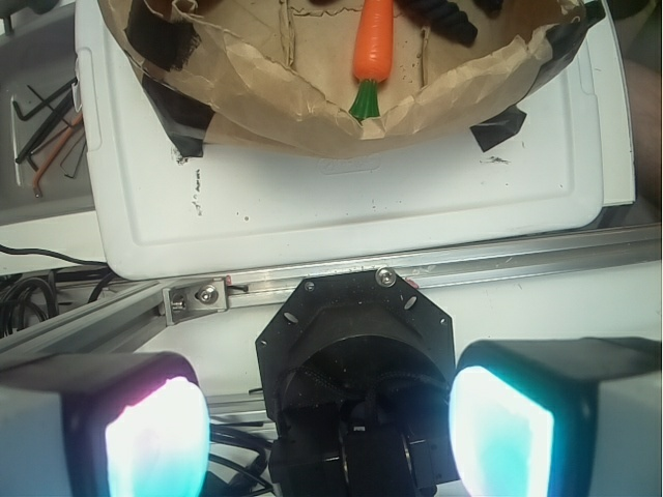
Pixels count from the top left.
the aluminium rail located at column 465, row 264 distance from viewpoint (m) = 0.261
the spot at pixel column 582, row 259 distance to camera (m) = 0.255
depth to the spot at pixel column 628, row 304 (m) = 0.253
